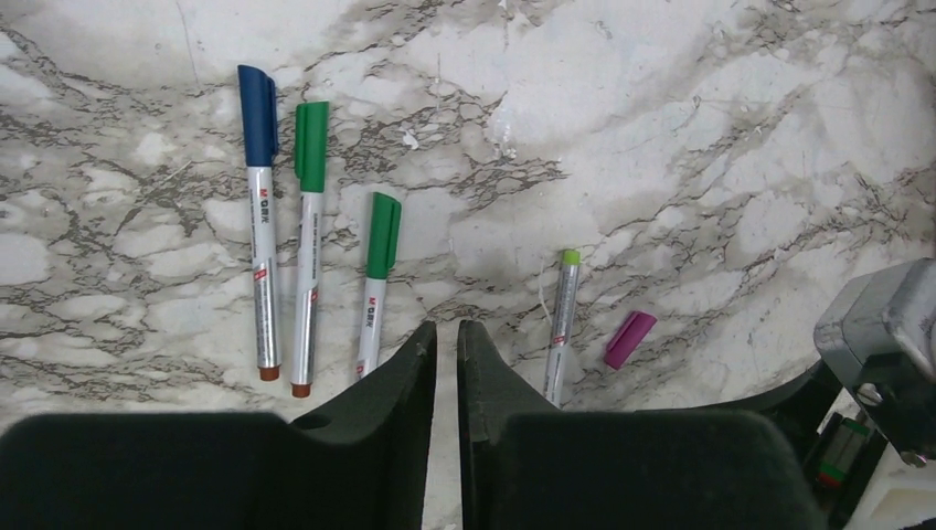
Prompt: If the blue cap at pixel (258, 87) and the magenta cap at pixel (635, 328) swapped places, which way would the blue cap at pixel (258, 87) have to move across the image, right or left?
Response: right

Prompt: Which side, right or left, should the arm veer to deliberately nudge the magenta cap at pixel (635, 328)?
Response: right

Prompt: After flipping this image so left swaps with right, is the blue cap at pixel (258, 87) on the left or right?
Response: right

Prompt: If depth keying removed only the more distant of the magenta cap at pixel (635, 328) and the blue cap at pixel (258, 87), would the blue cap at pixel (258, 87) disappear from the picture?
Response: no

